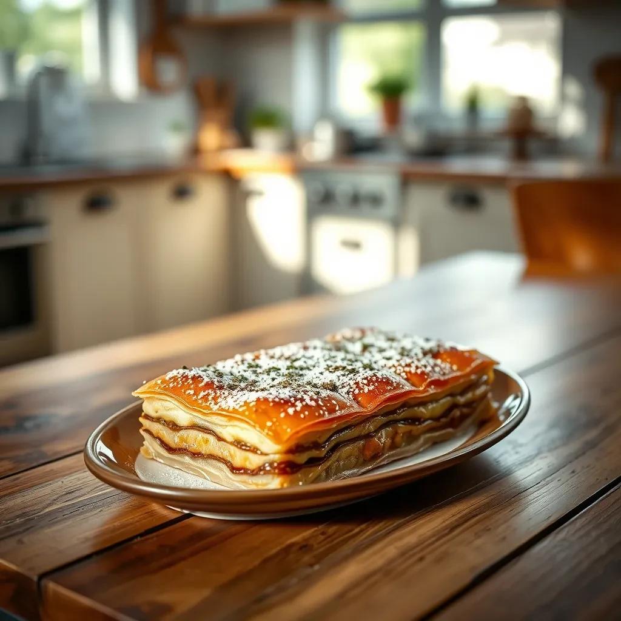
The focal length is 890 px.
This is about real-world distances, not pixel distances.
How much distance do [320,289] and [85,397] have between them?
268 centimetres

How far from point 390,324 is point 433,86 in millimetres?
2987

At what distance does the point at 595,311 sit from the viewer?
1447 mm

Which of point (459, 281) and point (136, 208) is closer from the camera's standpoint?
point (459, 281)

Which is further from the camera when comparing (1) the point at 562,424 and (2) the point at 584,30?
(2) the point at 584,30

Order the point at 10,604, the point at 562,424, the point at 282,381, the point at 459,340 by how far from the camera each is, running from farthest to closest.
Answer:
the point at 459,340 > the point at 562,424 > the point at 282,381 > the point at 10,604

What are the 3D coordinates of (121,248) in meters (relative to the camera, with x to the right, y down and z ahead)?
(-0.71, -0.23, 3.38)

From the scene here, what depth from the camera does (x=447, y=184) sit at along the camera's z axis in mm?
3213

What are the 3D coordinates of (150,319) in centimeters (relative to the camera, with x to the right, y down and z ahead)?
(-64, 4, 358)

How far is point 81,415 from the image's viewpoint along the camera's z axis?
968mm

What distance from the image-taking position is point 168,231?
357cm

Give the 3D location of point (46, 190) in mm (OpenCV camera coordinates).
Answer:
(-888, -403, 3006)

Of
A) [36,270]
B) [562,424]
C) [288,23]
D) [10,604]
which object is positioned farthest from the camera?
[288,23]

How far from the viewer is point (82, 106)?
3.76m

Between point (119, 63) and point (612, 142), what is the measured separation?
220 centimetres

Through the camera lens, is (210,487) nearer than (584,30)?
Yes

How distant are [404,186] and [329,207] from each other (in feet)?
1.17

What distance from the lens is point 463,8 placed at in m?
3.93

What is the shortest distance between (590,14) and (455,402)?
124 inches

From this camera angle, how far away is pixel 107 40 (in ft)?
13.4

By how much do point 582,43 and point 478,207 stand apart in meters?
0.96

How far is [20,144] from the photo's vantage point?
365 centimetres

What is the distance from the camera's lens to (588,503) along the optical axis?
730mm
